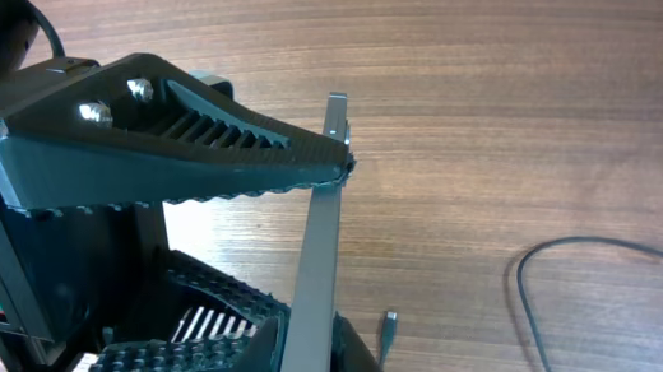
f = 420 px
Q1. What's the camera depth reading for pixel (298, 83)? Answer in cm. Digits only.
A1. 49.6

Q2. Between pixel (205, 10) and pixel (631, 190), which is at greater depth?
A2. pixel (205, 10)

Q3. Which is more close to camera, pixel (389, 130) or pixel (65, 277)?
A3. pixel (65, 277)

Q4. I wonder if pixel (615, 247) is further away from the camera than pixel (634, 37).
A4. nope

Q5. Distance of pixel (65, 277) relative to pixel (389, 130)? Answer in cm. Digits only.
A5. 39.0

